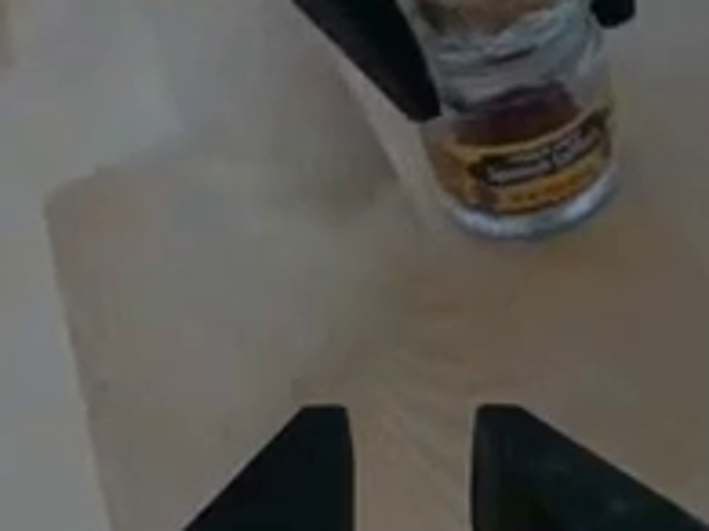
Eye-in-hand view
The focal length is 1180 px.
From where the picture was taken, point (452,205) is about 26.3 cm away.
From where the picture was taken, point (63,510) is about 24.7 cm away.
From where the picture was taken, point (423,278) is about 26.0 cm away.
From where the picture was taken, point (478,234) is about 26.3 cm away.
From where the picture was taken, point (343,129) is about 29.7 cm away.
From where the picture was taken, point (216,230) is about 28.8 cm away.
